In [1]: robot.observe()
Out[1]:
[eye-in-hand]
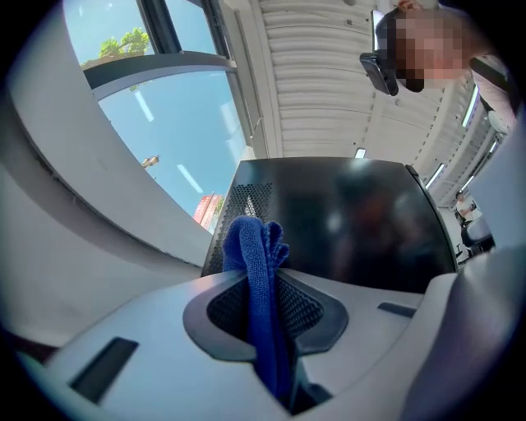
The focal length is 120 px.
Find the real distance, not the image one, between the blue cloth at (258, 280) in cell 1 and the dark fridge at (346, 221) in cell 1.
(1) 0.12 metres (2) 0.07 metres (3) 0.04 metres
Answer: 1
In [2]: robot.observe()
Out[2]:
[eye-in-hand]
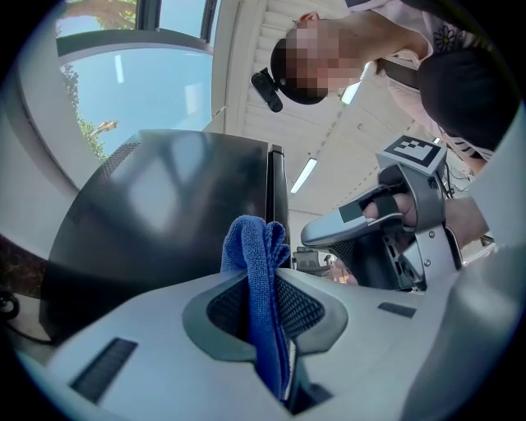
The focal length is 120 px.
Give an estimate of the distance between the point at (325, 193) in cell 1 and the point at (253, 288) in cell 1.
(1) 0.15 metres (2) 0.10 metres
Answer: 1
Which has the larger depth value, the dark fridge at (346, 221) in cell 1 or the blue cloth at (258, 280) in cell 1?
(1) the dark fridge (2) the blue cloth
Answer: 1
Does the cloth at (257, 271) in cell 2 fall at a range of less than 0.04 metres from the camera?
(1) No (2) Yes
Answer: 1
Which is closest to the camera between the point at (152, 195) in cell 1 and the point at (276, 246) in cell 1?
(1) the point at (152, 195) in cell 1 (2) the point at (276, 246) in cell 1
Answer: 2
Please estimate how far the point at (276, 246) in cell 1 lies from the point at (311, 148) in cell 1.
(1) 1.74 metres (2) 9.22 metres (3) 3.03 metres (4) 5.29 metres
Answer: 3
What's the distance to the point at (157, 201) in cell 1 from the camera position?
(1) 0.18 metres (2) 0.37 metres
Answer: 1
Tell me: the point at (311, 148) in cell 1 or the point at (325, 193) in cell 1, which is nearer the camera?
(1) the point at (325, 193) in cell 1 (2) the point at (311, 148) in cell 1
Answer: 1
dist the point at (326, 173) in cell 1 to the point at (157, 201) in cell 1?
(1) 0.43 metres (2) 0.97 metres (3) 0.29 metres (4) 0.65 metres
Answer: 3
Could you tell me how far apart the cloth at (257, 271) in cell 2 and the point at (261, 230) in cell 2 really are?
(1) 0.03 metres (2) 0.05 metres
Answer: 1
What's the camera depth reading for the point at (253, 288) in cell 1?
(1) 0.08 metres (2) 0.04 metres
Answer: 1
